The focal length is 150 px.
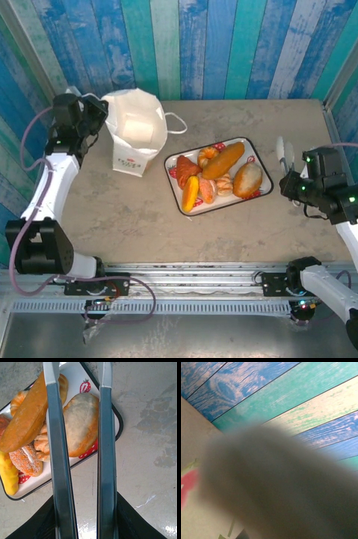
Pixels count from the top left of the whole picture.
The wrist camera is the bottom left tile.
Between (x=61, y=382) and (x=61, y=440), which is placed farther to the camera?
(x=61, y=382)

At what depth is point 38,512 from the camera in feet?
0.23

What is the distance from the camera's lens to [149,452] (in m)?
0.30

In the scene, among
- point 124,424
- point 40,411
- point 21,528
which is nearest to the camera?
point 21,528

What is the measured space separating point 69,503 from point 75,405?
0.25m

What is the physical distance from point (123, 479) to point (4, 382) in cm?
46.4

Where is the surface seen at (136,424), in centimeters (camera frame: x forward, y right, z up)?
(31.3, 10.3, 5.5)

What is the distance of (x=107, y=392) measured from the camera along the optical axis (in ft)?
0.29

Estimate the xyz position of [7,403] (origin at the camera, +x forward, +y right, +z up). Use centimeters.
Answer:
(43.6, -25.2, 14.5)

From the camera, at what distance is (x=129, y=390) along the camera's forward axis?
0.33 meters

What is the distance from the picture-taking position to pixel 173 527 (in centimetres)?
27.2

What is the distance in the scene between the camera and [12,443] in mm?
292

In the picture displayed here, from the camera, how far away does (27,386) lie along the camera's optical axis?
418mm

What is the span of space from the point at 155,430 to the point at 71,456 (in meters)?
0.19

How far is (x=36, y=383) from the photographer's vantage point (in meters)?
0.29

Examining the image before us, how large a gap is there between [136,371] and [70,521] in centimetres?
35.1

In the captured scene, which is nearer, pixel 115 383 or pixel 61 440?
pixel 61 440
